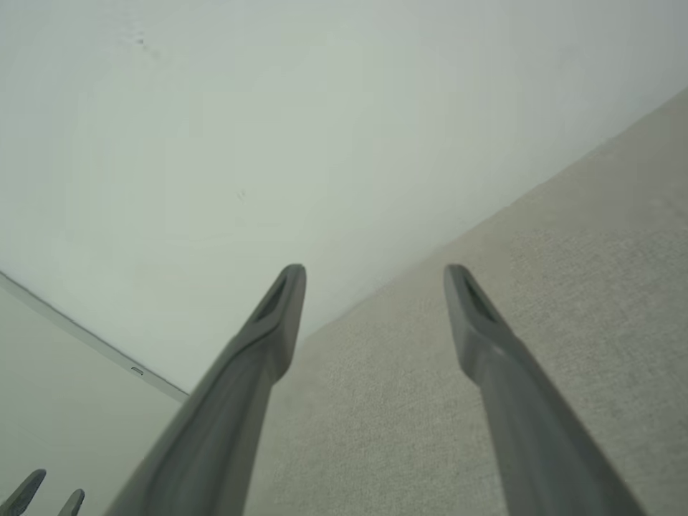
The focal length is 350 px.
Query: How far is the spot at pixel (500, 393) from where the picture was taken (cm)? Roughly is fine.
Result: 7 centimeters
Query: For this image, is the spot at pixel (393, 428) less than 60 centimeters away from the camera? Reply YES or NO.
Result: YES
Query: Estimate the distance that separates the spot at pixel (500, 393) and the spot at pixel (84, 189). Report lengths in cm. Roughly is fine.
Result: 90 centimeters
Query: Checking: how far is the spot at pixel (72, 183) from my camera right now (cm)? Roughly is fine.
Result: 75 centimeters
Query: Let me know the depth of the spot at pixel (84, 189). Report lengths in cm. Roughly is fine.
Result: 75 centimeters
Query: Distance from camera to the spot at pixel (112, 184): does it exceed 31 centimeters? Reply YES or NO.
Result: YES
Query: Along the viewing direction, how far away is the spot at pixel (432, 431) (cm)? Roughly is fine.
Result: 26 centimeters
